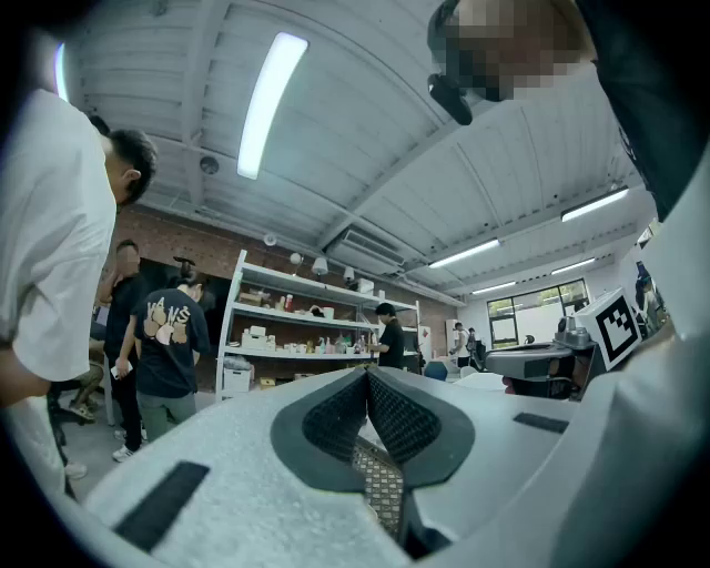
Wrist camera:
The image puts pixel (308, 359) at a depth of 219 centimetres.
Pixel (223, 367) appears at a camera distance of 117 centimetres.
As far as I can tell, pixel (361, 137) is 122 centimetres from the camera.
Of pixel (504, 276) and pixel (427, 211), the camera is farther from pixel (504, 276).
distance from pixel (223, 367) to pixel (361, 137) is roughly 241 centimetres
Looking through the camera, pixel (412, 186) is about 174 centimetres away.
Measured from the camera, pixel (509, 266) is 329 centimetres away.
